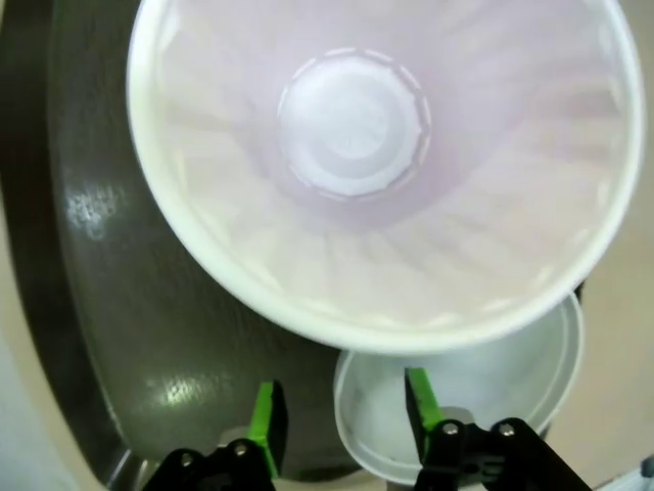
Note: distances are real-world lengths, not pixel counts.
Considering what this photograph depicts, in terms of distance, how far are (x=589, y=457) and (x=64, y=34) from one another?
1.900ft

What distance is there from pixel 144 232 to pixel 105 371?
9.3cm

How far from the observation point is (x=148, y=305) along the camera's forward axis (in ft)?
0.613

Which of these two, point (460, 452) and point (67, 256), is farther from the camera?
point (67, 256)

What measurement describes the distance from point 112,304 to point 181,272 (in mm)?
46

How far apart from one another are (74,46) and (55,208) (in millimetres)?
89

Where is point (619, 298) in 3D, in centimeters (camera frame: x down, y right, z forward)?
(3.7, 24.7, 23.2)

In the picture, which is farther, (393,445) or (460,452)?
(393,445)

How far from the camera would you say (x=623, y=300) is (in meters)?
0.234

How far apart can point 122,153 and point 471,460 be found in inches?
7.68

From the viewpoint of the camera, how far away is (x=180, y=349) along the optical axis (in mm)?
196

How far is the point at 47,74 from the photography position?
14.5 centimetres

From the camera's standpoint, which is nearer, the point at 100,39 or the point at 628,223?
the point at 100,39

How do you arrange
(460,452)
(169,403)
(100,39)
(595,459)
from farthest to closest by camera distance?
1. (595,459)
2. (169,403)
3. (100,39)
4. (460,452)

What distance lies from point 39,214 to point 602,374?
1.443ft

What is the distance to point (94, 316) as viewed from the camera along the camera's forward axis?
0.184m

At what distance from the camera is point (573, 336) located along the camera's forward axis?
0.160 meters

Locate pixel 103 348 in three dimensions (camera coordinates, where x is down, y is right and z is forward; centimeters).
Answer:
(5.6, -12.7, 18.9)

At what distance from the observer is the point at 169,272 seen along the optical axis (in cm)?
18.5

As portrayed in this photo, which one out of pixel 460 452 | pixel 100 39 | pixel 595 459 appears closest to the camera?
pixel 460 452

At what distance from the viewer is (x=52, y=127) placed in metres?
0.156

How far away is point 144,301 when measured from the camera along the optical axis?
0.610 feet

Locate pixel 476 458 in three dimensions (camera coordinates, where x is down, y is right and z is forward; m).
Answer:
(0.055, 0.043, 0.083)
